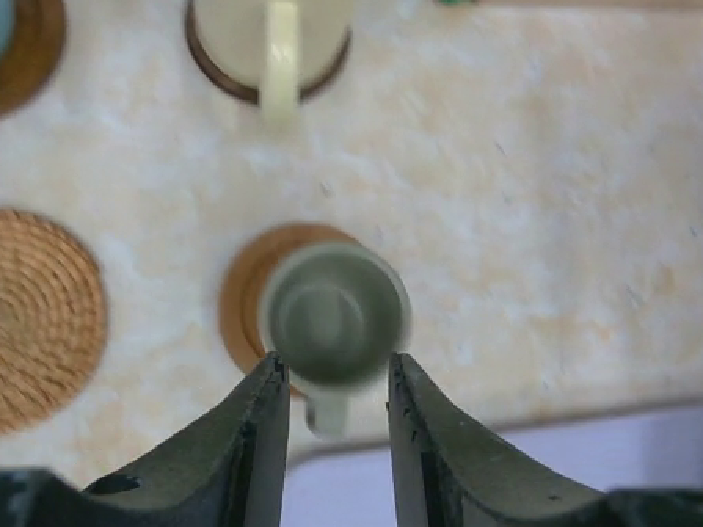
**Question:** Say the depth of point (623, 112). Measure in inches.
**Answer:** 14.9 inches

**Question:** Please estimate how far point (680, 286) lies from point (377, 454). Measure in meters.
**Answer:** 0.208 meters

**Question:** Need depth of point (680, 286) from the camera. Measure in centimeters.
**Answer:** 36.6 centimeters

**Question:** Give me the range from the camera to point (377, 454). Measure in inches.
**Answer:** 12.2 inches

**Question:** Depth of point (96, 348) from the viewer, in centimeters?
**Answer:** 28.9 centimeters

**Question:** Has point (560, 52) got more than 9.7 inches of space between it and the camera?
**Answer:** Yes

